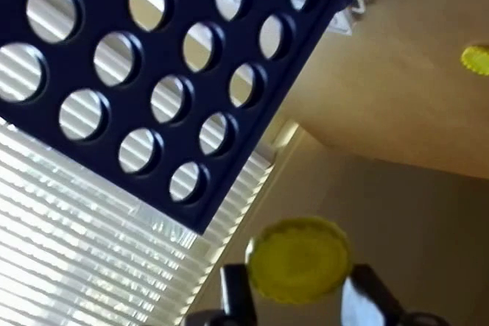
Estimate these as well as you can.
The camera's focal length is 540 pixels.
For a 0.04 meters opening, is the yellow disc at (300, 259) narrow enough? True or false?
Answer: true
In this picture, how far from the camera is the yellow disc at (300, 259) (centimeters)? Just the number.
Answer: 15.4
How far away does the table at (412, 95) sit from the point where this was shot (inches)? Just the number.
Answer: 23.4
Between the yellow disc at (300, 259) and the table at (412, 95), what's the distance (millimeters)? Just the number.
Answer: 509
